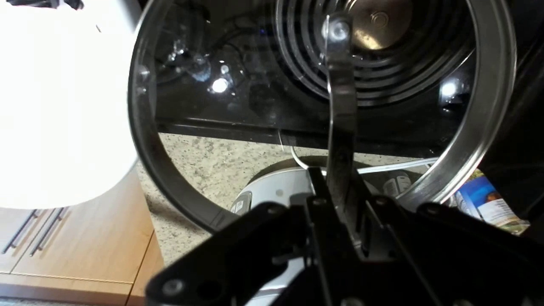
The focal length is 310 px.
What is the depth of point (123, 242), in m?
1.134
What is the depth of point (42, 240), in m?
1.096
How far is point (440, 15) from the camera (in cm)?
28.3
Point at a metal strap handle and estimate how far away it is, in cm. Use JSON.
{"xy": [12, 245], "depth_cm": 106.3}
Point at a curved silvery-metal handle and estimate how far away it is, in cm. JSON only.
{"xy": [342, 94], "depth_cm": 14.2}
